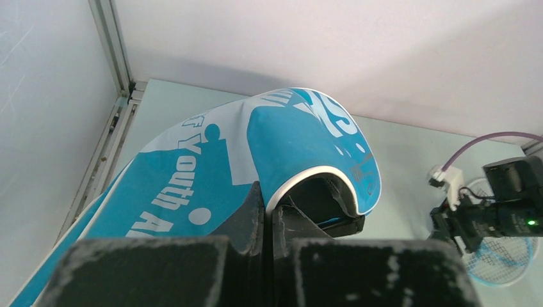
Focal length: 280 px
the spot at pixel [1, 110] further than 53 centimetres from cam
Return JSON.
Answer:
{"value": false}
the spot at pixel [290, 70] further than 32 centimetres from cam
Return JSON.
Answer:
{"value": true}
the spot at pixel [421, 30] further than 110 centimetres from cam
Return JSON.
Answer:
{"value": false}
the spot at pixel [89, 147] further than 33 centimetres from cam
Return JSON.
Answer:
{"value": true}
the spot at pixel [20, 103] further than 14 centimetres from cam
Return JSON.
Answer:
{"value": true}
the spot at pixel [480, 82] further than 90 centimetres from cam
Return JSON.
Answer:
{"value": false}
